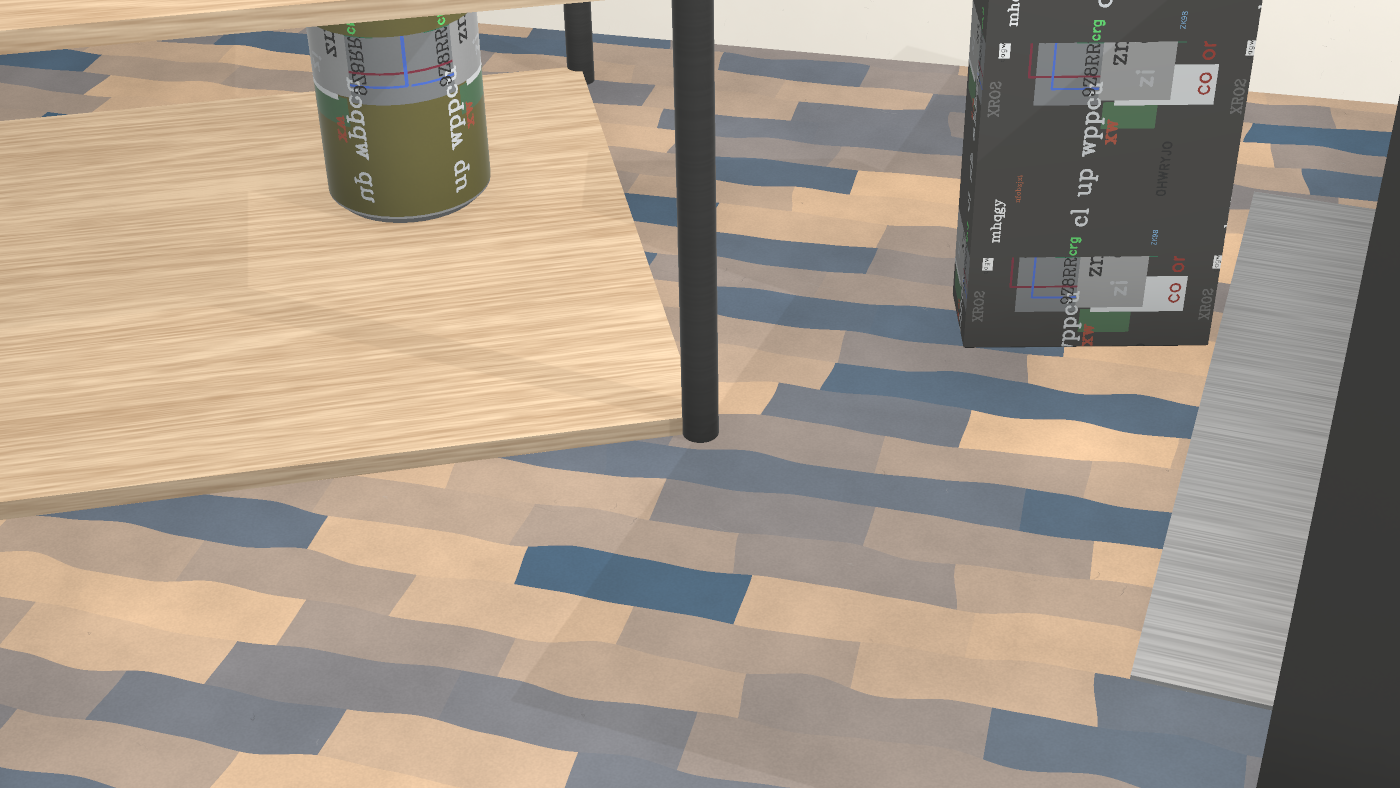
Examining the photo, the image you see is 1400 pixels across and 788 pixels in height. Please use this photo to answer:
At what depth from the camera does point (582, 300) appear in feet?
2.347

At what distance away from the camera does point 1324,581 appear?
46.9 cm

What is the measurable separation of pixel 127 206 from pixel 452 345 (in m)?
0.180

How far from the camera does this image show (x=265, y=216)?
0.773 meters

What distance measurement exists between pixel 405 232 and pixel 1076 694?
343 millimetres

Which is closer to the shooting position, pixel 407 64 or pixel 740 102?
pixel 407 64

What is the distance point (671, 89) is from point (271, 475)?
0.326 metres

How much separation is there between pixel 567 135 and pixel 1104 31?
27.6cm

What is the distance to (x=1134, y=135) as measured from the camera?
648mm

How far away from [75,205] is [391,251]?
140mm

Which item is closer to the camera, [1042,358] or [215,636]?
[215,636]

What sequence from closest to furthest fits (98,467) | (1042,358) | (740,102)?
(98,467)
(1042,358)
(740,102)

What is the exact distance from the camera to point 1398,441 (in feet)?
1.448

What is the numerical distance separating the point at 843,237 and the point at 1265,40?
17.79 inches

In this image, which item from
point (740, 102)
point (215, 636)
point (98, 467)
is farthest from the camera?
point (740, 102)

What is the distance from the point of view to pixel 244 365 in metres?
0.682

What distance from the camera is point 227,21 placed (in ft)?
1.787

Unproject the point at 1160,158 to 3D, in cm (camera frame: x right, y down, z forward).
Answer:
(15.6, -8.0, 65.3)

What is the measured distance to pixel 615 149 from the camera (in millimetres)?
832

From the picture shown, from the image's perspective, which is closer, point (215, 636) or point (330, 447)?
point (215, 636)

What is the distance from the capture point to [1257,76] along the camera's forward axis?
1.115m

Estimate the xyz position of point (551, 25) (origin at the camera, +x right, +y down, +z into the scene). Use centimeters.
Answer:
(-9.3, -23.2, 120.9)

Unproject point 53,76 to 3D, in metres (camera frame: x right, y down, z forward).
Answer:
(-0.304, -0.149, 0.903)
